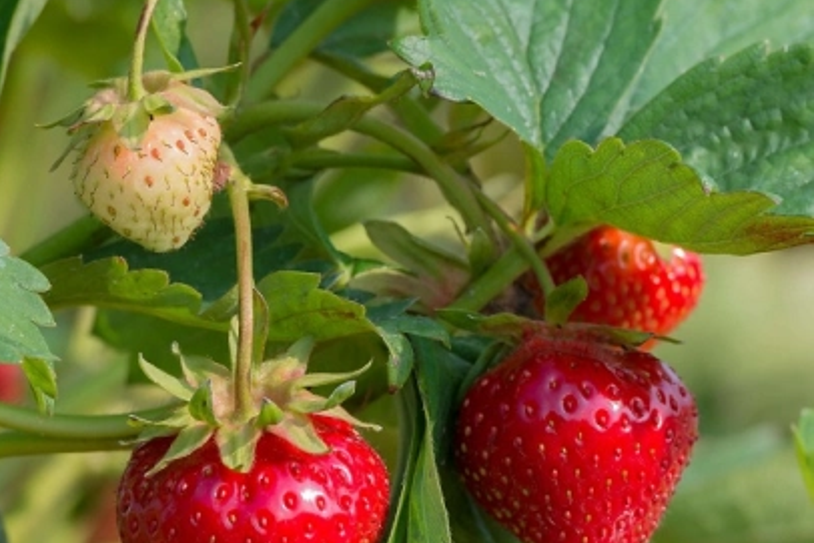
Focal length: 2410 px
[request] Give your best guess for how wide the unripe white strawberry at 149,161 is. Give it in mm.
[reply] I'd say 18 mm.
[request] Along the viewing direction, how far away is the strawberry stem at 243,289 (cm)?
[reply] The depth is 30.6 cm.
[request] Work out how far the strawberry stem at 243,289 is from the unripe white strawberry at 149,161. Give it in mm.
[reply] I'd say 20 mm.
